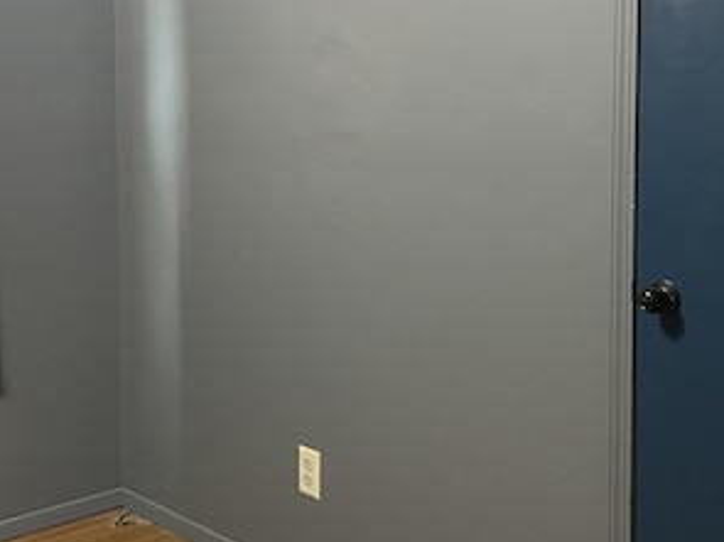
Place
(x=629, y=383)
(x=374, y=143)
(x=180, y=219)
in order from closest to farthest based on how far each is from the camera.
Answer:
(x=629, y=383), (x=374, y=143), (x=180, y=219)

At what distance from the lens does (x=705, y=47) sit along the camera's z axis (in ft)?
6.93

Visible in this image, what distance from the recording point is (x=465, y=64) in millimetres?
2523

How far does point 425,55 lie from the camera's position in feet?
8.56

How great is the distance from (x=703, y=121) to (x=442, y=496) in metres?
1.10

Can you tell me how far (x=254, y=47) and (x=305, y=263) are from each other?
1.96 ft

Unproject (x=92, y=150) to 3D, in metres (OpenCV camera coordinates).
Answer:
(-0.83, -0.37, 3.54)

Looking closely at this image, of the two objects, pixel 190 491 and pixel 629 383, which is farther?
pixel 190 491

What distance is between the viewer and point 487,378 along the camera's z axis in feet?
8.53

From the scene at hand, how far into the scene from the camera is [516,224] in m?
2.48

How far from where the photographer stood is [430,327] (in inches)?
107

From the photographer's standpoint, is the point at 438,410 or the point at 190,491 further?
the point at 190,491

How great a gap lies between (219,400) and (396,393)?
0.73m

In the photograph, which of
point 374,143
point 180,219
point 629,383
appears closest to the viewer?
point 629,383

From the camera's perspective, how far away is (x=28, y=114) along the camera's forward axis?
3.39 meters

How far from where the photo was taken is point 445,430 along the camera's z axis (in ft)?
8.92

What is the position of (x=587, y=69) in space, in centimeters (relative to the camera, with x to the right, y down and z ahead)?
(45, -40, 229)

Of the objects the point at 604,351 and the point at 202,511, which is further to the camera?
the point at 202,511

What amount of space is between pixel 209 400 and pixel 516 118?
1.41 m

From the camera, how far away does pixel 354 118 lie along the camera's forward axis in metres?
2.81

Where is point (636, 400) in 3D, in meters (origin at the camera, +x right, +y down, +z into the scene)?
(0.54, 0.25, 2.32)

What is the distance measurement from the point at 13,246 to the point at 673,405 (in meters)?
2.02

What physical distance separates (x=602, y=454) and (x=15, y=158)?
1927 millimetres
